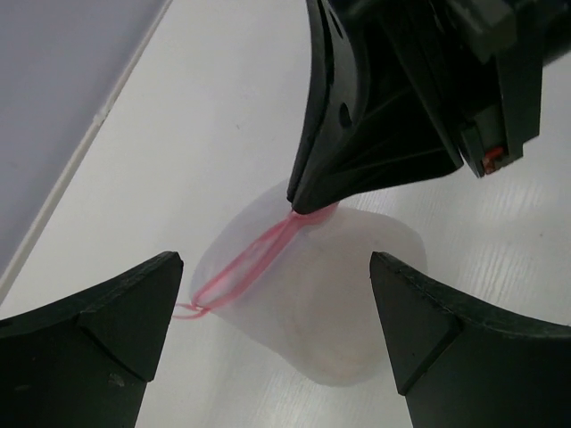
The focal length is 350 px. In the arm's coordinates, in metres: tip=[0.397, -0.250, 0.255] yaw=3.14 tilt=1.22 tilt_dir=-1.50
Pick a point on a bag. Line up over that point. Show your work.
Bag: at (282, 274)
Spot straight below the gripper: (328, 303)
Gap right in the picture ≈ -0.049 m
Gap up in the picture ≈ 0.033 m
Picture right, in the arm's axes = (cos(yaw), sin(yaw)) = (cos(3.14), sin(3.14)) = (-1.000, 0.002)
Picture up, in the arm's axes = (-sin(yaw), cos(yaw)) = (-0.002, -1.000)
Move = gap right × picture right + gap up × picture up = -0.049 × (-1.000, 0.002) + 0.033 × (-0.002, -1.000) = (0.049, -0.033) m
Target = tip + move = (0.397, -0.250) + (0.049, -0.033) = (0.446, -0.283) m
Length of the move = √(0.049² + (-0.033)²) = 0.059 m
Already lined up (within 0.02 m)? 0.059 ≥ 0.02, so no
